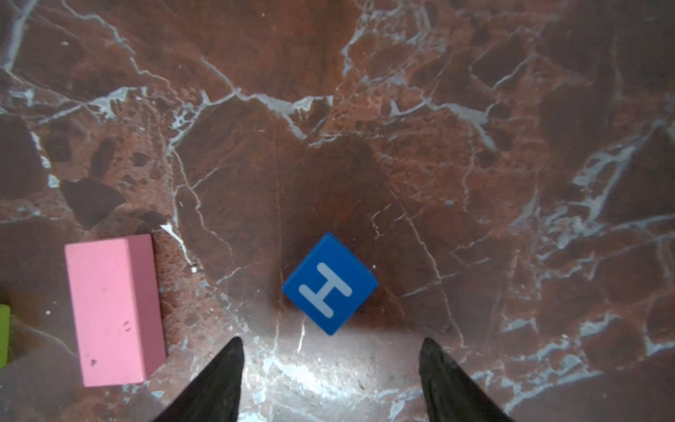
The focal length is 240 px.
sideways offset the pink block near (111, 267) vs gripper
left: 9.4 cm
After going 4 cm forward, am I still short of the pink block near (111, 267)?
no
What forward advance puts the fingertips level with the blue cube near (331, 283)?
approx. 1.6 cm
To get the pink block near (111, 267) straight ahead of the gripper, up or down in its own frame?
up
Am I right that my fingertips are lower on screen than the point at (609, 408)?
no
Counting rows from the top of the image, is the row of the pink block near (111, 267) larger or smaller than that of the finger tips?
smaller
